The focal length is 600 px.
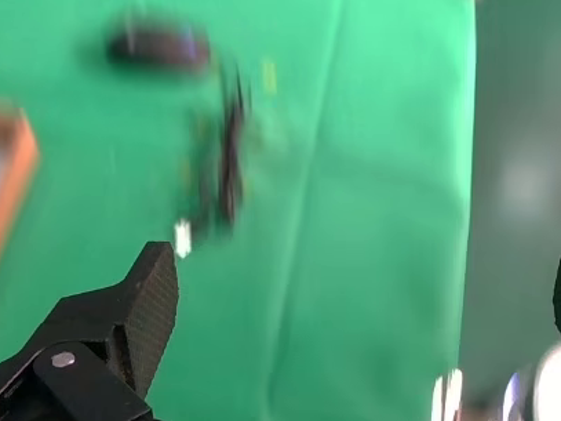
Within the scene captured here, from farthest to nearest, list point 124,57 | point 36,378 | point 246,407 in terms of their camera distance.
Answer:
point 124,57, point 246,407, point 36,378

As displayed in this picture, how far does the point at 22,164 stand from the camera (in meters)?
0.558

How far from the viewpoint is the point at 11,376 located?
0.355 feet

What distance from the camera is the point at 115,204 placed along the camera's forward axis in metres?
0.566

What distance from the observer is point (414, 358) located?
1.662 feet

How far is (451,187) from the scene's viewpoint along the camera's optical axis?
0.606m

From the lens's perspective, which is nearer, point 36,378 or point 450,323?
point 36,378

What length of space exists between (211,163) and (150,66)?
144 millimetres

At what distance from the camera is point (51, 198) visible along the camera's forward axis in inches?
22.27

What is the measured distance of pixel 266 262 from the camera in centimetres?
54.6

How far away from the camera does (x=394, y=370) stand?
0.500 metres

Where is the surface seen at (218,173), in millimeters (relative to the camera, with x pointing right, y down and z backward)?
(-59, -36, -593)

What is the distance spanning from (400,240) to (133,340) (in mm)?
464

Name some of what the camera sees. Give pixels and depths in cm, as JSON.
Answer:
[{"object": "mouse", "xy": [159, 43], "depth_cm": 66.7}]

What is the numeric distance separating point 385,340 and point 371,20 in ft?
1.340

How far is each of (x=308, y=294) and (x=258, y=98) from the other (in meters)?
0.233

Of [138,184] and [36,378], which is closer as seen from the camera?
[36,378]

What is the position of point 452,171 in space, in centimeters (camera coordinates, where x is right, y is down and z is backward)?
(18.1, -4.0, -61.6)
